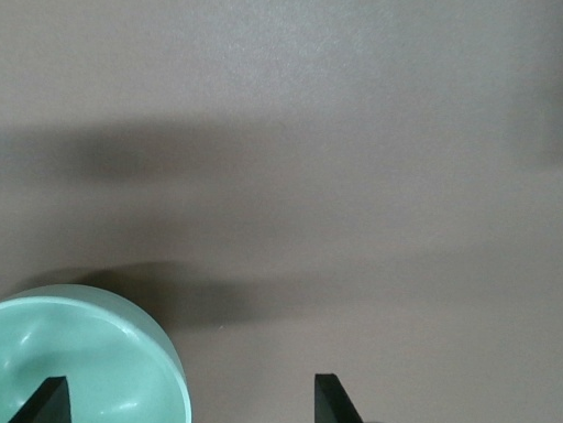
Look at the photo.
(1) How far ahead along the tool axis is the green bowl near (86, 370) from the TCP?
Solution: Close to 0.094 metres.
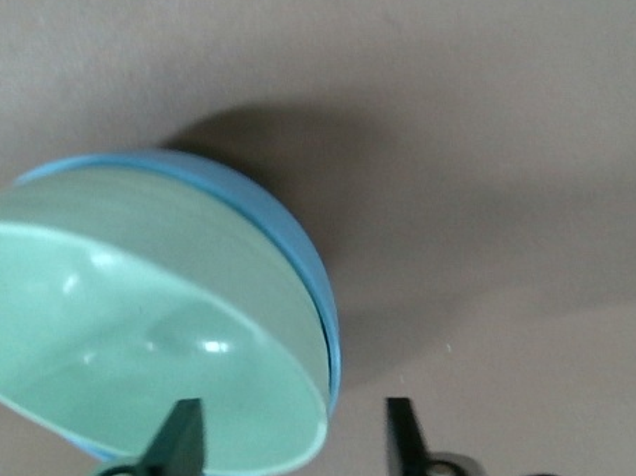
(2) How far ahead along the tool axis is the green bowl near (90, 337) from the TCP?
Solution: Close to 0.059 metres.
